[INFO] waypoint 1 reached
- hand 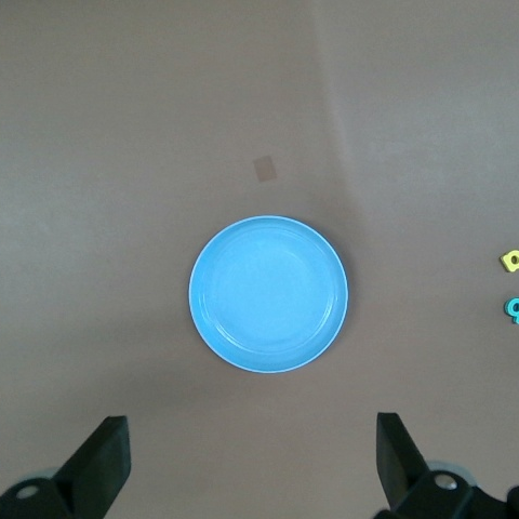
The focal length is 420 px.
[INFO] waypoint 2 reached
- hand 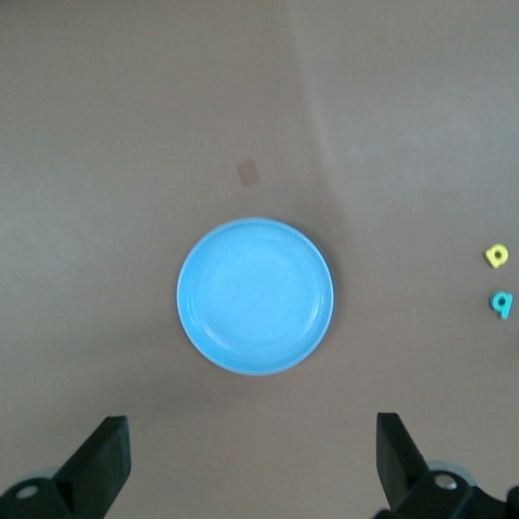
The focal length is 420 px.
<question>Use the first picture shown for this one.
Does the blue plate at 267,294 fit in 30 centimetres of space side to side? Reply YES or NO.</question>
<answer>YES</answer>
